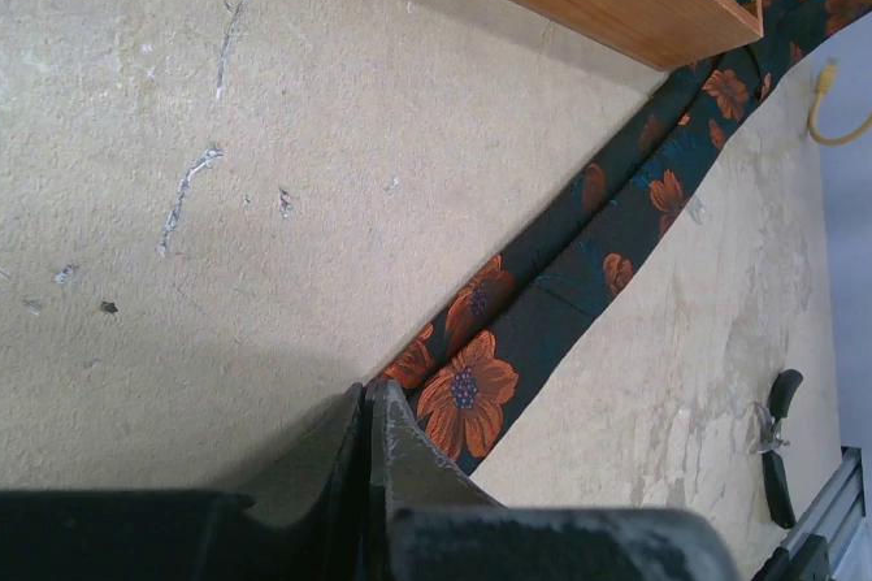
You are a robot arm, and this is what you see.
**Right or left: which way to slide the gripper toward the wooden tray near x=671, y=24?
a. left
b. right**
b

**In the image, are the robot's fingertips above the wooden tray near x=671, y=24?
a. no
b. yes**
a

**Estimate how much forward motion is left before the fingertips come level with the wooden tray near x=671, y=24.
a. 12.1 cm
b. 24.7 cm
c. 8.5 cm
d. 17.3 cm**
d

